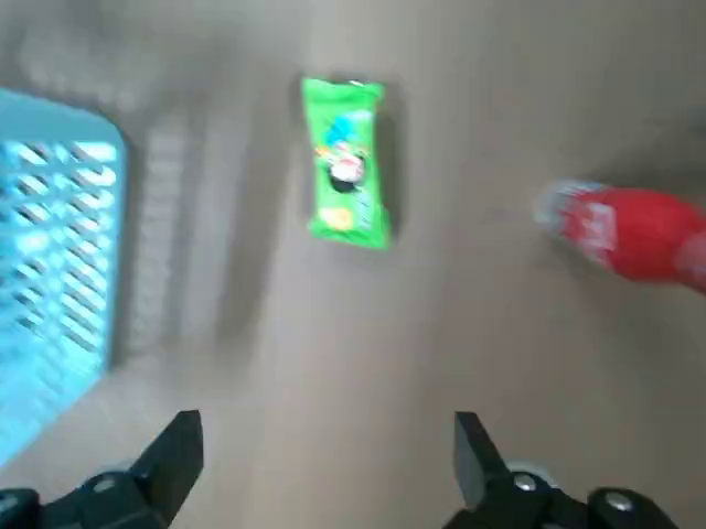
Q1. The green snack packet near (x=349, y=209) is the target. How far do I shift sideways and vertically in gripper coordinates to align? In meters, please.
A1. Shift 0.004 meters to the right and 0.077 meters up.

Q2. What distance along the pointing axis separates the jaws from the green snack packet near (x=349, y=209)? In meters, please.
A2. Estimated 0.180 meters.

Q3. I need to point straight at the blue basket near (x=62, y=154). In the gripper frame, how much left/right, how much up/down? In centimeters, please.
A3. To line the gripper up with the blue basket near (x=62, y=154) in its own frame, it should move 19.3 centimeters to the left and 11.5 centimeters up.

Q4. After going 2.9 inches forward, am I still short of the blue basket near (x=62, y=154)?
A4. Yep.

